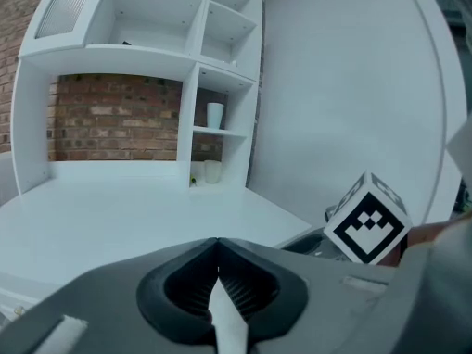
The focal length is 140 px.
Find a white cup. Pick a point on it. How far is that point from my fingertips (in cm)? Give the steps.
Where the fingertips would meet: pixel (230, 236), depth ≈ 11.0 cm
White cup: pixel (213, 108), depth ≈ 60.6 cm
Ahead = object depth - fingertip depth = 60.6 - 11.0 = 49.6 cm
Right of the fingertips ≈ -4.3 cm
Down from the fingertips ≈ -34.3 cm
Straight-line distance = sqrt(ahead^2 + right^2 + down^2) = sqrt(49.6^2 + (-4.3)^2 + (-34.3)^2) = 60.5 cm
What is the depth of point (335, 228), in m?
0.103
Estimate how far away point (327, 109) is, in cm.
60.8
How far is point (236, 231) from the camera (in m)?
0.341
